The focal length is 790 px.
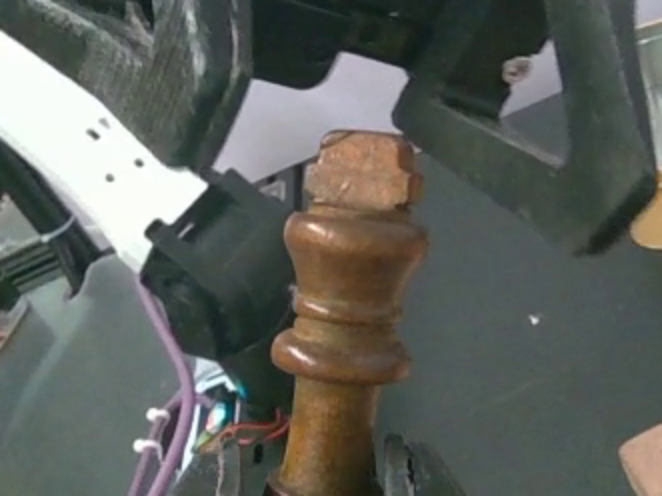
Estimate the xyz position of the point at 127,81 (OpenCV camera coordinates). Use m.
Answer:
(-0.028, -0.023, 0.104)

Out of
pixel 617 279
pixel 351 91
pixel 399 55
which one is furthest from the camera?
pixel 351 91

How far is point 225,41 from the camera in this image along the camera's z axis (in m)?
0.085

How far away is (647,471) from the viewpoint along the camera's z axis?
34.2cm

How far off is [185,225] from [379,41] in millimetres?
270

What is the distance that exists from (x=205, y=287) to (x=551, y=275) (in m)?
0.220

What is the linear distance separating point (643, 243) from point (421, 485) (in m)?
0.434

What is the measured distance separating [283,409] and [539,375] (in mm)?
154

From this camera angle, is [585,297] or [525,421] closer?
[525,421]

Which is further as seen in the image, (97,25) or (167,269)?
(167,269)

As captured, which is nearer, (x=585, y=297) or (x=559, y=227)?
(x=559, y=227)

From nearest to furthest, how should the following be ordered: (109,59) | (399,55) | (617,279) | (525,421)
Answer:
1. (109,59)
2. (399,55)
3. (525,421)
4. (617,279)

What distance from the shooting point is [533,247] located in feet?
1.721

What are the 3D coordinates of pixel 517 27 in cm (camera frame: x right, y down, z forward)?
(3.7, -4.4, 15.6)

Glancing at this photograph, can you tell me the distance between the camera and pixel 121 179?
1.384 ft

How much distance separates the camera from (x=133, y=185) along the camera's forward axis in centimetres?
42.3

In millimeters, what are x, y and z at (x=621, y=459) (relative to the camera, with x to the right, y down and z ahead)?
(128, 93, 357)

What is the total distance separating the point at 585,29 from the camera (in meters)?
0.123

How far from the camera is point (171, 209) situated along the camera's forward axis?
1.394 feet

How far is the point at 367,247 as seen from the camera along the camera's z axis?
0.266ft

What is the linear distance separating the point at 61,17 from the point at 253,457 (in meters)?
0.388

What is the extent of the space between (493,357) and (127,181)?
0.232 metres

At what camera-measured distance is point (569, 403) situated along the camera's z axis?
1.363ft
